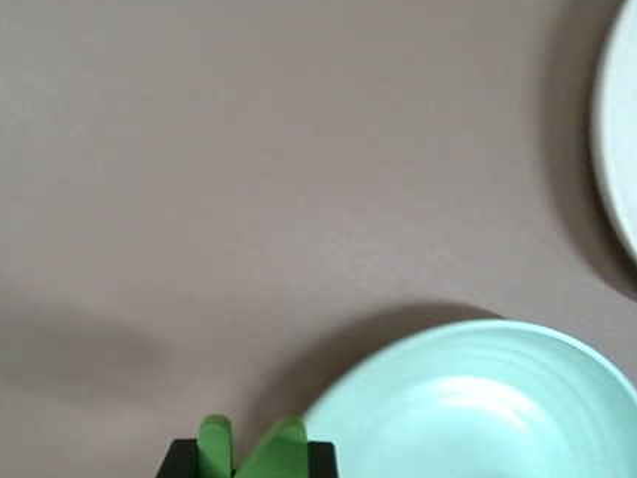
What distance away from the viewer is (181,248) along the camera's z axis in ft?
0.76

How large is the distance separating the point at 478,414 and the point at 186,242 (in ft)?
0.50

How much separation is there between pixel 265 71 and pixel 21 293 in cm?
13.1

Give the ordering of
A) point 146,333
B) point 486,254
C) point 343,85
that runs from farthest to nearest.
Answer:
1. point 486,254
2. point 343,85
3. point 146,333

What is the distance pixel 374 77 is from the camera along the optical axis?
0.832 feet

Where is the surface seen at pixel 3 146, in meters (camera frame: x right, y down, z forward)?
(-0.119, -0.035, 0.213)

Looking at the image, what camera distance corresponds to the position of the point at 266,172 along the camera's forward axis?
0.24 m

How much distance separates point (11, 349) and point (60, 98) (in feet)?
0.33

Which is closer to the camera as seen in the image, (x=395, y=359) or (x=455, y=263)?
(x=395, y=359)

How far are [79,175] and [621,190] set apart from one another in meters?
0.24

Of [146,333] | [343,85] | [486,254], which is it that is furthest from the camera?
[486,254]

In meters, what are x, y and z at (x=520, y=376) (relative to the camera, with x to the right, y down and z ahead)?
(0.092, 0.063, 0.264)

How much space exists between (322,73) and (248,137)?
4.2 cm

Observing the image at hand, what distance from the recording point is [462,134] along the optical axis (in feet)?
0.87

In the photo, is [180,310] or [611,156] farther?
[611,156]

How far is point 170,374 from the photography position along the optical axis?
0.764 ft

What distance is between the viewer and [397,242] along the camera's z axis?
0.849 ft

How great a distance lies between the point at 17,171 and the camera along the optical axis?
0.705 ft

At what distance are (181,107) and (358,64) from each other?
0.08 meters

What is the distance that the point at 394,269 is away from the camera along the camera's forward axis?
0.26m

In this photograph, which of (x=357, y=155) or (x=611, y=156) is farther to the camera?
(x=611, y=156)

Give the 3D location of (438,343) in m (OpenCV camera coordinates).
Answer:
(0.050, 0.044, 0.240)

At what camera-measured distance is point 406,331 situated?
0.857 feet
